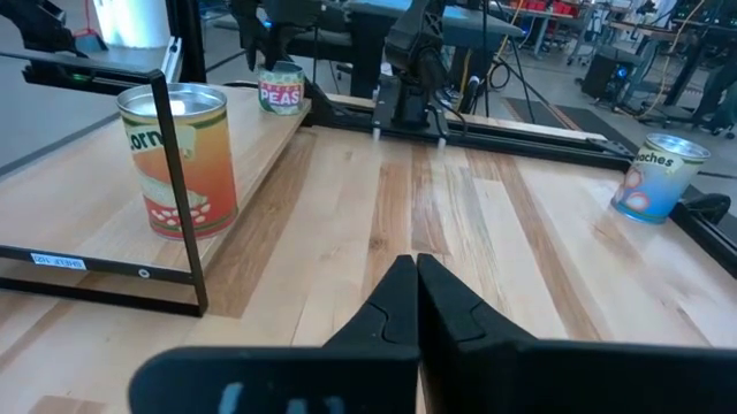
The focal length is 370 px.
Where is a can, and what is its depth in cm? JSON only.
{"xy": [669, 161], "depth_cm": 44.2}
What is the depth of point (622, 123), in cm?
364.8
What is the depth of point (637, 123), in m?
3.711
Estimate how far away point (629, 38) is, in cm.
398.7
